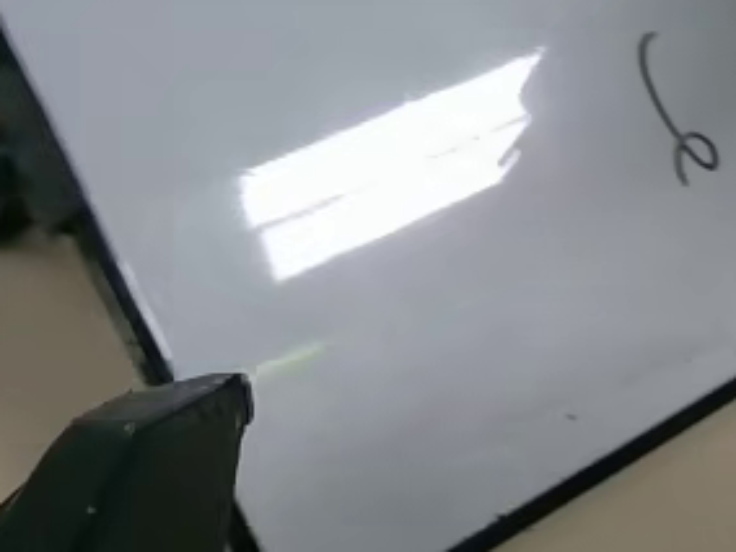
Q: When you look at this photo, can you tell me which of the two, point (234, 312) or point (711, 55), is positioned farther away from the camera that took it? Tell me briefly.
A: Between point (234, 312) and point (711, 55), the one lying at greater depth is point (711, 55).
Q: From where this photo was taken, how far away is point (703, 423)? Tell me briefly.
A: The range from the camera to point (703, 423) is 230 mm.
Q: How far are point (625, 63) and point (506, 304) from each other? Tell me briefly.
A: A string stretched from point (625, 63) to point (506, 304) would measure 60 mm.
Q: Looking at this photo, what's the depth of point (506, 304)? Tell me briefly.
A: The depth of point (506, 304) is 207 mm.
